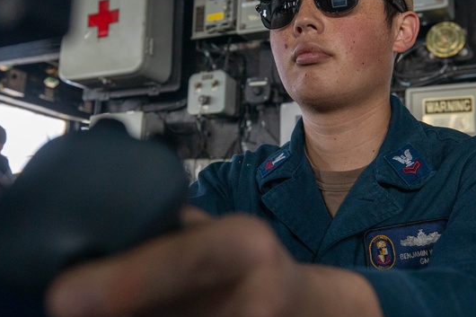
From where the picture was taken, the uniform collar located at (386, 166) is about 67.6 cm away.
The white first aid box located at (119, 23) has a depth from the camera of 159.9 cm.
